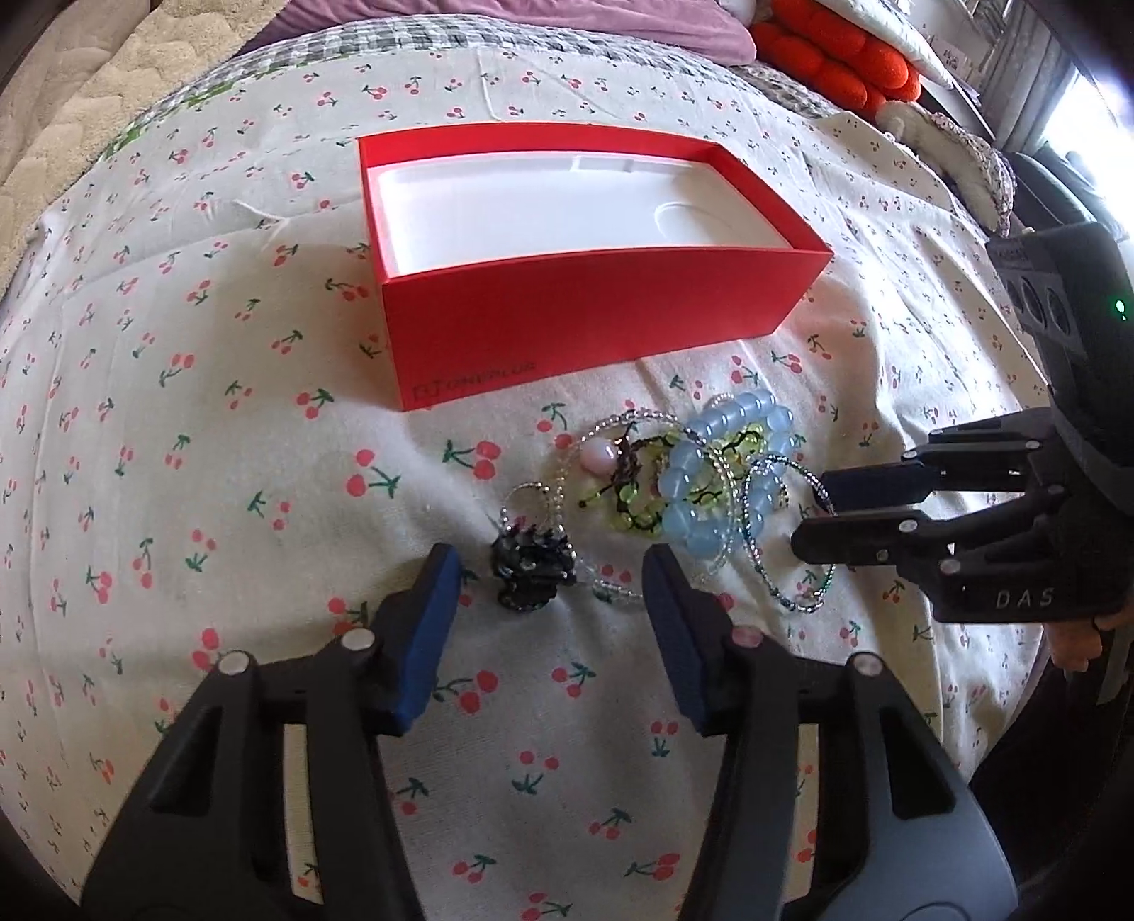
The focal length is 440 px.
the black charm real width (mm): 23
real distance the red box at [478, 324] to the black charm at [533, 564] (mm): 68
